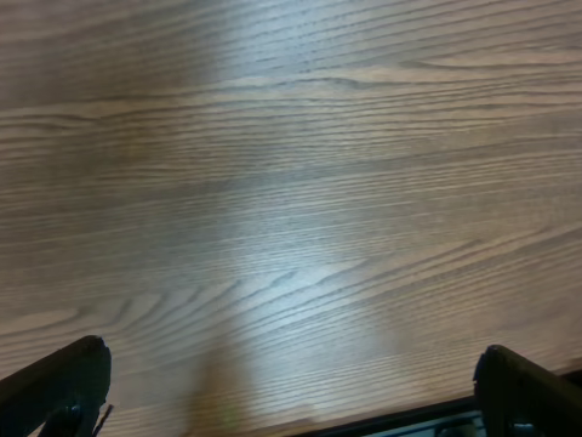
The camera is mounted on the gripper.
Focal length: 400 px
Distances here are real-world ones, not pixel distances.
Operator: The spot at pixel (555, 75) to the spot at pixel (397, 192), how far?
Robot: 16 cm
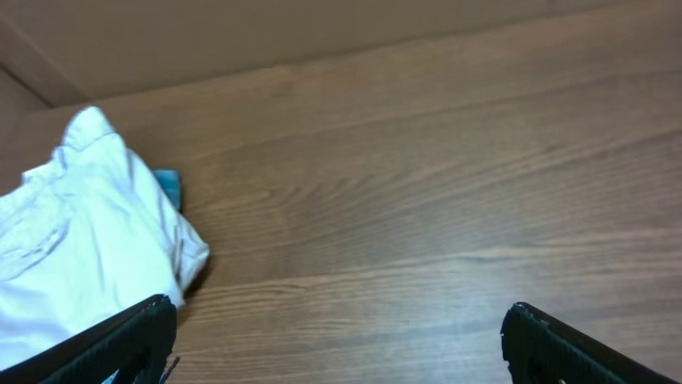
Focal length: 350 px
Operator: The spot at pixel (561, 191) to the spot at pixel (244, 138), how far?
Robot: 42 cm
